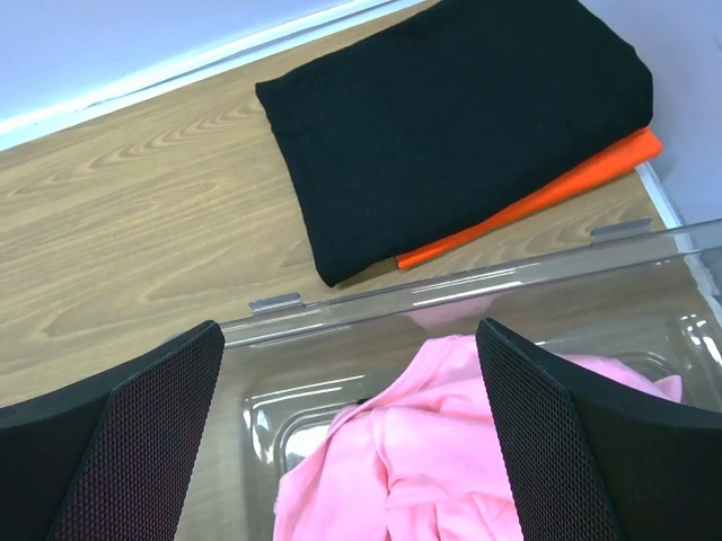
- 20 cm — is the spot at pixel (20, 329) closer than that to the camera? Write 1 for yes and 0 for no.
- 0
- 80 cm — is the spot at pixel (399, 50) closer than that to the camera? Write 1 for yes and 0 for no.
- 1
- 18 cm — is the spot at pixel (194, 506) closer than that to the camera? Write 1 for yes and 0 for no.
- 0
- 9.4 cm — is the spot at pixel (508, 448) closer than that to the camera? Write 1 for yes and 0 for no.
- 0
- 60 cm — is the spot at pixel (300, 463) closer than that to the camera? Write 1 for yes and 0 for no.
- 1
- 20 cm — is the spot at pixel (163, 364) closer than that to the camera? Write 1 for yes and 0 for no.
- 1
